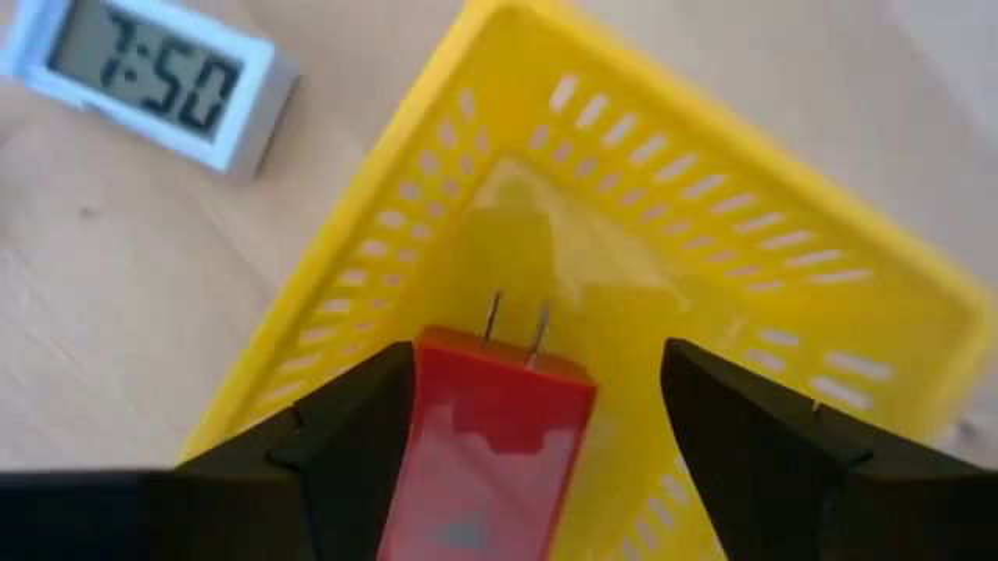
Q: fingertips to the yellow tray at column 563, row 184 under 10 centimetres?
A: yes
Q: What about the red plastic plug block at column 504, row 404, within 4 centimetres of the jaw tips?
A: yes
